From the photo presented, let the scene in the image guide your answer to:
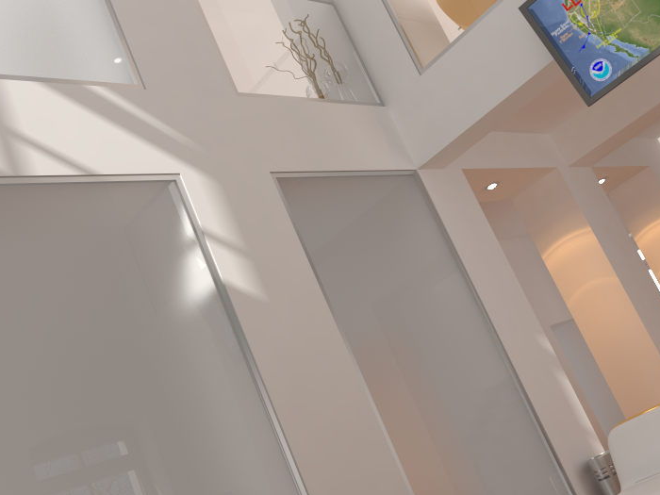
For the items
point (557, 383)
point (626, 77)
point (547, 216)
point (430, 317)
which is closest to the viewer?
point (626, 77)

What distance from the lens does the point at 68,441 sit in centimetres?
382

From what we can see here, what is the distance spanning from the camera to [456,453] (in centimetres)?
531

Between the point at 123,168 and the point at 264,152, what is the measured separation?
1.10 metres

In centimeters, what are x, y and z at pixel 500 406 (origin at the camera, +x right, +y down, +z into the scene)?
(120, 112, 582)

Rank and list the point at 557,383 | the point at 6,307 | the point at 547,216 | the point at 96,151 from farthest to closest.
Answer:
the point at 547,216, the point at 557,383, the point at 96,151, the point at 6,307

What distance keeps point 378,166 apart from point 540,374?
6.58ft

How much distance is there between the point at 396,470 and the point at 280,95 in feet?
8.96

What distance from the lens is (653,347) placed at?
765cm

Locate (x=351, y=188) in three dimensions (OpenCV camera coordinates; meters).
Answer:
(0.15, -0.43, 5.99)

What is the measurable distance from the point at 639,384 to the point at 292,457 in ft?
14.9

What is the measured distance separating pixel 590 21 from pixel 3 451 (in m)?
4.18

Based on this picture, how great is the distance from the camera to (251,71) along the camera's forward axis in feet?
19.5

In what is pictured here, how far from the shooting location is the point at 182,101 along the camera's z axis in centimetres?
533

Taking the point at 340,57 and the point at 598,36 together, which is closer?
the point at 598,36

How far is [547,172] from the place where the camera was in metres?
8.21

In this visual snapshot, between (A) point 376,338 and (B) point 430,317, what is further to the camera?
(B) point 430,317

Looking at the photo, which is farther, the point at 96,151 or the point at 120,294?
the point at 96,151

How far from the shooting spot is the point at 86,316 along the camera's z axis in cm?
418

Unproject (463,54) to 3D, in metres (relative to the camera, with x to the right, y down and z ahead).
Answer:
(1.00, -1.45, 6.21)

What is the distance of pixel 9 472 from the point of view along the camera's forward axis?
360 centimetres

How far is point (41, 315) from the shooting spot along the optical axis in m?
4.04

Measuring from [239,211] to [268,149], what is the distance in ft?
2.12
